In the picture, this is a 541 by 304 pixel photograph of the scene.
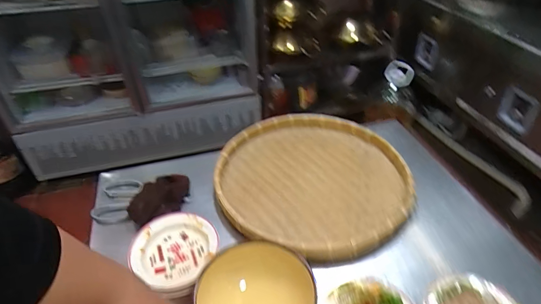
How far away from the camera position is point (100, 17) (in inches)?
44.40

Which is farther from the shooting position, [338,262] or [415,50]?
[415,50]

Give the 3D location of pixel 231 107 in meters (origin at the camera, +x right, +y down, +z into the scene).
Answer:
(-0.184, -0.210, 1.640)

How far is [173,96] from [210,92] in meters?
0.17

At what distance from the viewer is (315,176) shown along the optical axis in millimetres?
798

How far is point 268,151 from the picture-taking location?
844 millimetres

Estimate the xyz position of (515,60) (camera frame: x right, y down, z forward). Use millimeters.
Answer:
(1043, -391, 1500)

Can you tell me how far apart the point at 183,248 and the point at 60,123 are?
1018 mm

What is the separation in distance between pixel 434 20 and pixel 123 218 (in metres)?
1.53

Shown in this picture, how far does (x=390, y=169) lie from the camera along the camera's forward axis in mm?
800

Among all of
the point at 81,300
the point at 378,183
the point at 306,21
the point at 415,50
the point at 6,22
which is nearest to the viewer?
the point at 81,300

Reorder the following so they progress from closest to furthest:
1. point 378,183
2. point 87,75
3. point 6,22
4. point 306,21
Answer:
point 378,183 → point 6,22 → point 87,75 → point 306,21

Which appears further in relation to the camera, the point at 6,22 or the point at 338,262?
the point at 6,22

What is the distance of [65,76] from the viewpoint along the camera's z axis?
4.150 feet

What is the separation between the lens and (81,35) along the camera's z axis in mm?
1215

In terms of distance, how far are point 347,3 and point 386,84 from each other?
44.5 cm

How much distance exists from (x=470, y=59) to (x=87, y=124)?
1.69 metres

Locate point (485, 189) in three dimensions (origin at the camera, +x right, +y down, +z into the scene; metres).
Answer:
(0.996, 0.174, 1.628)

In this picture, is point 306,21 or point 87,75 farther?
point 306,21

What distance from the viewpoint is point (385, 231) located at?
0.64m

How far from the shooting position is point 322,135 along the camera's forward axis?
880 mm

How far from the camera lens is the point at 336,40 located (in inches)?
66.39

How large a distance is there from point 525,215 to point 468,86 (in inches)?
24.38
